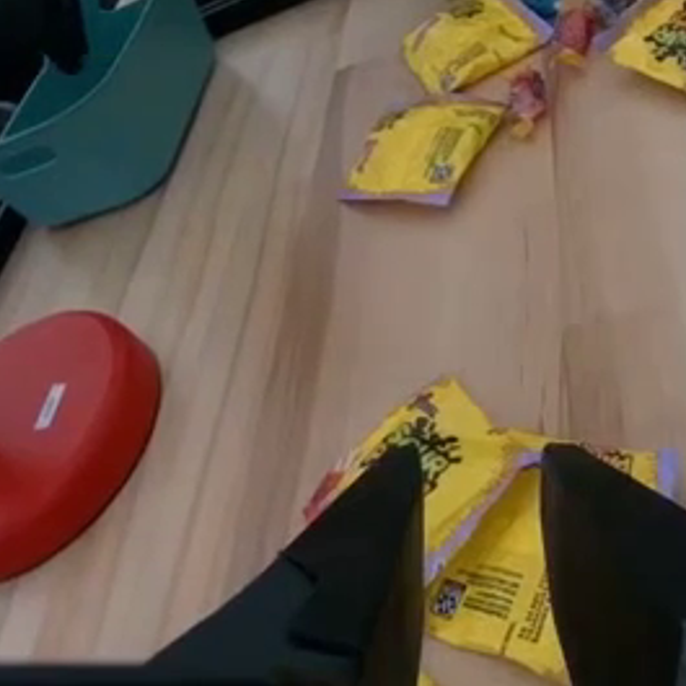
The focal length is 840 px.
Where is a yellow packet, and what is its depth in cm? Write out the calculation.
Pixel: (482, 34)
Edges: (412, 67), (526, 10)
Apparent span = sqrt((526 - 412)^2 + (67 - 10)^2) = 127 px
True span ≈ 7.2 cm
Depth = focal length * true span / apparent span = 840 * 7.2 / 127 = 47.6 cm
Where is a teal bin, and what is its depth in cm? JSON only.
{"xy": [81, 156], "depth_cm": 51.6}
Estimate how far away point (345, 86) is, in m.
0.525
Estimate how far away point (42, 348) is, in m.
0.436
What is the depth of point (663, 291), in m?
0.321
